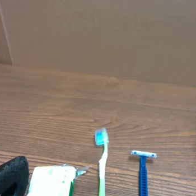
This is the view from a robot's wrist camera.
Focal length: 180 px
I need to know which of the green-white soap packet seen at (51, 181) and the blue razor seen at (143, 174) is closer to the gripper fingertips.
the green-white soap packet
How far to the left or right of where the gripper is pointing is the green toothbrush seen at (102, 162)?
left 2.7 cm
